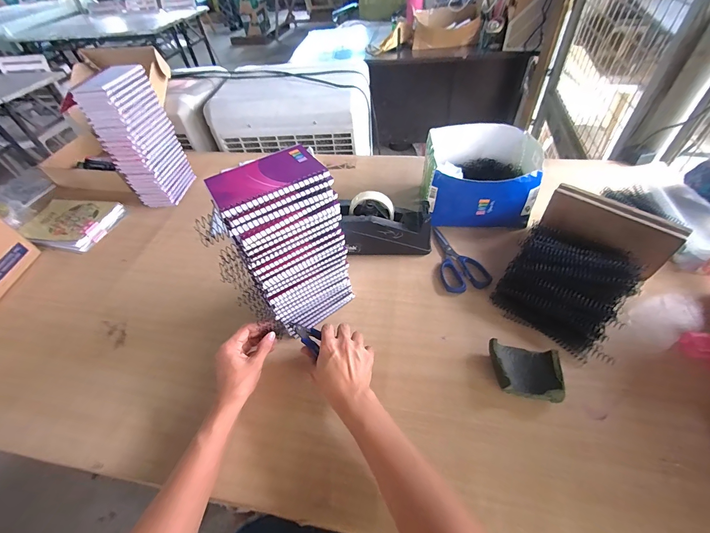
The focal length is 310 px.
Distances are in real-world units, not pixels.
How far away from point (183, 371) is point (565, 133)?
163.4 centimetres

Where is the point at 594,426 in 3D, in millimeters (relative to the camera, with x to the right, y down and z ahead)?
(318, 212, 418)

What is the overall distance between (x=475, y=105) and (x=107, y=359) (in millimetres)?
2635

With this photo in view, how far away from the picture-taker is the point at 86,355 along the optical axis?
22.21 inches

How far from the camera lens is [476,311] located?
0.550 meters

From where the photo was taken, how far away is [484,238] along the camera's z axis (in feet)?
2.163

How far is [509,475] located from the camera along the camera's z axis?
39.6 cm

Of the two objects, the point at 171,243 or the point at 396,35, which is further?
the point at 396,35

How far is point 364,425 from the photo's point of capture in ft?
1.216

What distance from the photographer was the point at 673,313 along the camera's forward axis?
513 millimetres

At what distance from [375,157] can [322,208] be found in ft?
2.024

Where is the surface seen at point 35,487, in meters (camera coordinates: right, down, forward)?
(-1.352, 0.934, 1.332)

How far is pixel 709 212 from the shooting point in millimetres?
618

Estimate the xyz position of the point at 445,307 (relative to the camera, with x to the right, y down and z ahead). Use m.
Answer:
(0.161, 0.074, 0.560)

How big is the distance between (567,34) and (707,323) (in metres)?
1.649

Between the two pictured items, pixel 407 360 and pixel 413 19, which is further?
pixel 413 19

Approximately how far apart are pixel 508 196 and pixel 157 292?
725 millimetres

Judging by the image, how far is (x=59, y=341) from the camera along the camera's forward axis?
1.929 ft

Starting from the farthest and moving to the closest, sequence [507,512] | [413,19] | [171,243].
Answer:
[413,19] > [171,243] > [507,512]

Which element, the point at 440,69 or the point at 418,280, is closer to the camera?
the point at 418,280

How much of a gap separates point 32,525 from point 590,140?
8.583 ft

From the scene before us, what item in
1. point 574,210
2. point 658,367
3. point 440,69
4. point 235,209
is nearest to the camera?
point 235,209

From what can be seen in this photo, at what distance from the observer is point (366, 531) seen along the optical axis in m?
0.369
